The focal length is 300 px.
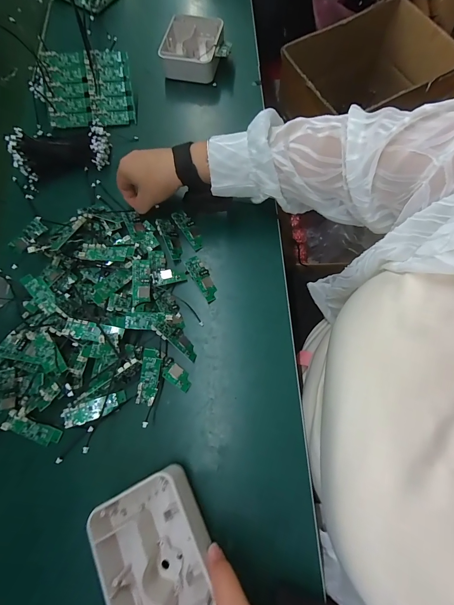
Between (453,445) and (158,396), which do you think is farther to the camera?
(158,396)

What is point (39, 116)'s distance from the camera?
1.688 feet

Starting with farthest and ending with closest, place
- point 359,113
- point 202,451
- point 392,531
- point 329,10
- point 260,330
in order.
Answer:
point 329,10, point 260,330, point 202,451, point 359,113, point 392,531

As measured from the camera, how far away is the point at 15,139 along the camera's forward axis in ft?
1.503

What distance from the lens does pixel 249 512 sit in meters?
0.355

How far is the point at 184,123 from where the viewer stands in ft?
1.837

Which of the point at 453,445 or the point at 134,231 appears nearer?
the point at 453,445

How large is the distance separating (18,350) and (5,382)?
3.9 cm

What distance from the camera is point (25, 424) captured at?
39.1cm

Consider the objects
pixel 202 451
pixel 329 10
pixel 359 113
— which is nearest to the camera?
pixel 359 113

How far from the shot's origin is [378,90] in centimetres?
81.0

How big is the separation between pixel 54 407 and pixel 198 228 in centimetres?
30.2

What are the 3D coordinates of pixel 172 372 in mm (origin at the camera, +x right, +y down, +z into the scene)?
(-69, 90, 395)

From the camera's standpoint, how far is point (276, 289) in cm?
43.3

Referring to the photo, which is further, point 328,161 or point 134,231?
point 134,231

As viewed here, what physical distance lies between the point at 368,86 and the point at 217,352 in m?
0.913

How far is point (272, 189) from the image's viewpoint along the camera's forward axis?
0.362 metres

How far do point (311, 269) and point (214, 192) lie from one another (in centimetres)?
51.9

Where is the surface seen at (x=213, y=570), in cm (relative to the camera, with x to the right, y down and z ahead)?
(-1.2, 25.4, 30.0)

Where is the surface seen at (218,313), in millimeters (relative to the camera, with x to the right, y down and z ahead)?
(-11, 15, 420)

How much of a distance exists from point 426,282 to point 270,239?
0.249m

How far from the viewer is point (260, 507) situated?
358 millimetres

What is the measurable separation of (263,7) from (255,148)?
2.659 feet
